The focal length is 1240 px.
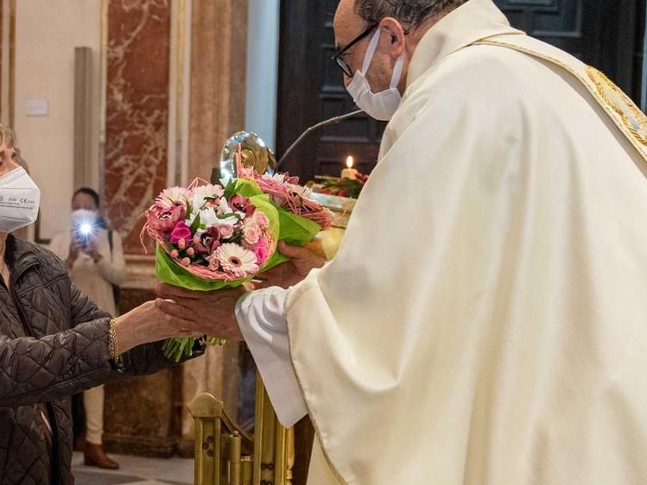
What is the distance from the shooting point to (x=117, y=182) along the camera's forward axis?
25.8 feet

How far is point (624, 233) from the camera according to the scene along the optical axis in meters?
1.98

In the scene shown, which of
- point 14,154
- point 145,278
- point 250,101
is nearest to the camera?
point 14,154

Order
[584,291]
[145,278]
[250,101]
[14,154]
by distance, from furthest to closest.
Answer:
[250,101] → [145,278] → [14,154] → [584,291]

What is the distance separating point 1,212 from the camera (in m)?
2.36

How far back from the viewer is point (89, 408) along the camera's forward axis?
23.3 ft

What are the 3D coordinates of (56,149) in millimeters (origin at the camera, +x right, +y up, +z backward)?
(-1739, 606, -7997)

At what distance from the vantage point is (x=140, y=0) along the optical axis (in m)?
7.88

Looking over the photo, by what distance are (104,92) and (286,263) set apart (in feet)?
18.6

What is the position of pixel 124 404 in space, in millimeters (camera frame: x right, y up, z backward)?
(-1235, -1006, -7591)

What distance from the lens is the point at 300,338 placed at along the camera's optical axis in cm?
209

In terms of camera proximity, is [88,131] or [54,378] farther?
[88,131]

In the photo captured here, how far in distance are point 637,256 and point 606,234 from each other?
59 millimetres

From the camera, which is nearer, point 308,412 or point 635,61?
point 308,412

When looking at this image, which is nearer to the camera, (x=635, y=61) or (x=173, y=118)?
(x=173, y=118)

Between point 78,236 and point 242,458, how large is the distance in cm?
455

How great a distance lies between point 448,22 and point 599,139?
0.37 meters

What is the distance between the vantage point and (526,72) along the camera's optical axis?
2089 millimetres

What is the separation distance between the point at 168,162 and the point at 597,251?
6067 millimetres

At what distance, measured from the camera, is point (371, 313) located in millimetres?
2037

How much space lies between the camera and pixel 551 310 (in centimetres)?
195

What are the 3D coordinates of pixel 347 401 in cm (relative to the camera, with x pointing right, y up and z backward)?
(4, -26, -202)

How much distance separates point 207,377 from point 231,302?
17.7 feet
